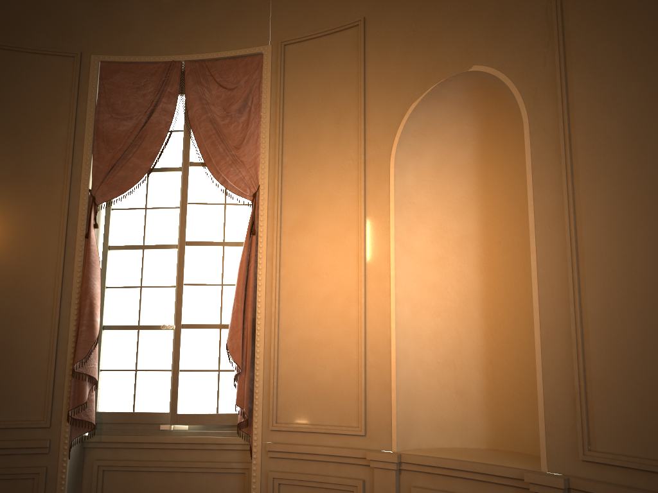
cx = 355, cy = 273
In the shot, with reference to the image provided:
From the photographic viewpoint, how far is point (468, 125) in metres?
3.75

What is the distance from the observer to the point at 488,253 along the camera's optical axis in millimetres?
3665

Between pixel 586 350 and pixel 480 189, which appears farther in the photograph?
pixel 480 189

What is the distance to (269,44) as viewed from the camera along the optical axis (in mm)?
4280

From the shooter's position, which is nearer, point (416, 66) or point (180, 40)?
point (416, 66)

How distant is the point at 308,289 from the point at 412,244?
0.76 meters

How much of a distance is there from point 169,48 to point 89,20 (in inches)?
26.5

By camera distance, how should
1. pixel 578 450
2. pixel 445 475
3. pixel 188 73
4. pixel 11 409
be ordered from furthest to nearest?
pixel 188 73
pixel 11 409
pixel 445 475
pixel 578 450

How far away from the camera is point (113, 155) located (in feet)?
14.0

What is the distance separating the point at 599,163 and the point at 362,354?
1.75 metres

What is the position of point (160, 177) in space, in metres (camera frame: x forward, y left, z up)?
(4.50, 1.53, 0.75)

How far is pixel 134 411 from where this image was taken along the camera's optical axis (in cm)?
422

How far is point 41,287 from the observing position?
4.09 m

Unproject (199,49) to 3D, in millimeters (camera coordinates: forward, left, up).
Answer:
(4410, 1206, 1728)

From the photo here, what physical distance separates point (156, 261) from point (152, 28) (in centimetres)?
183

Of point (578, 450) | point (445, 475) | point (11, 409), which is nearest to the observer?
point (578, 450)

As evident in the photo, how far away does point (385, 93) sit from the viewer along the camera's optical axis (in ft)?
12.4

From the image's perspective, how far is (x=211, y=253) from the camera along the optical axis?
168 inches

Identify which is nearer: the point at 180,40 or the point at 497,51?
the point at 497,51

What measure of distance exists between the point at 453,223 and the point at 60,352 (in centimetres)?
290

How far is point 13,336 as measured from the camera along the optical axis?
13.2 feet

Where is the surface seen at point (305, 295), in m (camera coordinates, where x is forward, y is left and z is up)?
(3.86, 0.34, -0.15)

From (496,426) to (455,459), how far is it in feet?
1.55
